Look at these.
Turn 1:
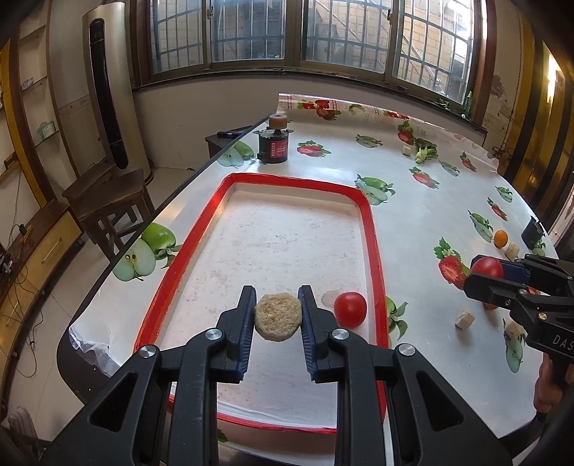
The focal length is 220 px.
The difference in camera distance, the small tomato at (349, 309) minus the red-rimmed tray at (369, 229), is -8 cm.
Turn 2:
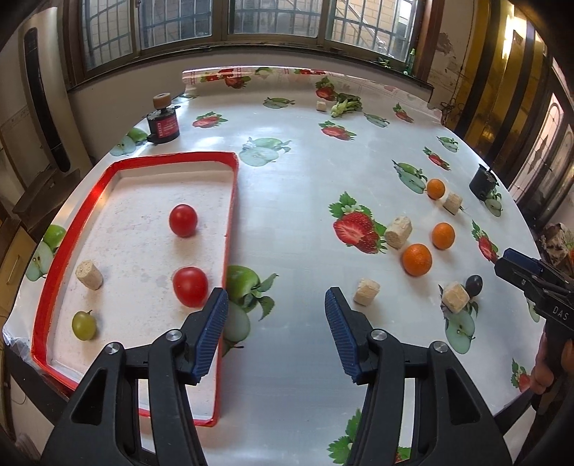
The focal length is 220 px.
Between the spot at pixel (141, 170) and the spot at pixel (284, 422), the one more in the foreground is the spot at pixel (284, 422).
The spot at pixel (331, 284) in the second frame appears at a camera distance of 20 cm.
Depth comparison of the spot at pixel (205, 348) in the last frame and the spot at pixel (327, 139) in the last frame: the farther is the spot at pixel (327, 139) in the last frame.
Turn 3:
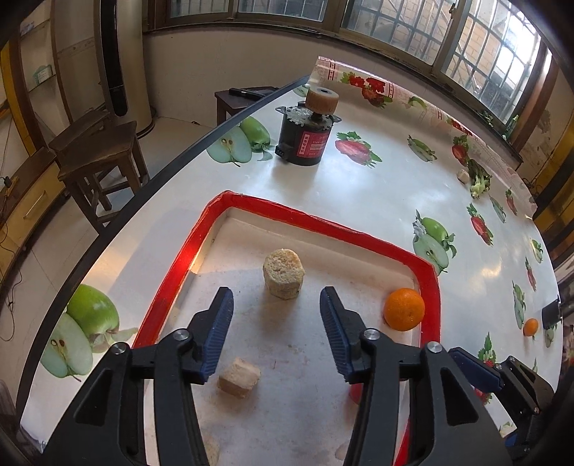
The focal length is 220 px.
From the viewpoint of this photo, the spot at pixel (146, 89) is 126 cm away.
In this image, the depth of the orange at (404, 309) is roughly 14 cm.
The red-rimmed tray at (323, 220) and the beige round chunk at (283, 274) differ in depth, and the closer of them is the beige round chunk.
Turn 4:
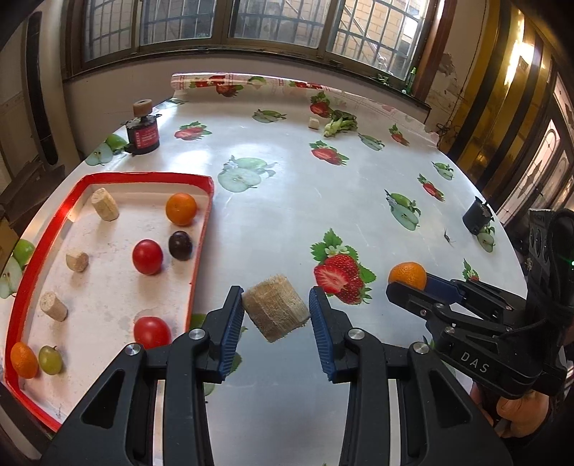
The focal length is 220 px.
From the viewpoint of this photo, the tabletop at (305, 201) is 29 cm away.
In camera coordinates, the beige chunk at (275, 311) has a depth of 10 cm.
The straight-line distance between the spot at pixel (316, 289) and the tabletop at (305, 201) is 19 cm.
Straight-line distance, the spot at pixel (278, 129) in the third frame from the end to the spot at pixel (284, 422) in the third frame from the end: 44 cm.
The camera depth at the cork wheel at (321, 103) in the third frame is 19 cm.
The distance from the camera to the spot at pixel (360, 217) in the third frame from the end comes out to 26 cm.
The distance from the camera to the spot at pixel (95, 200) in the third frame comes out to 88 cm.
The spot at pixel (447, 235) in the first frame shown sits 29 cm from the camera.
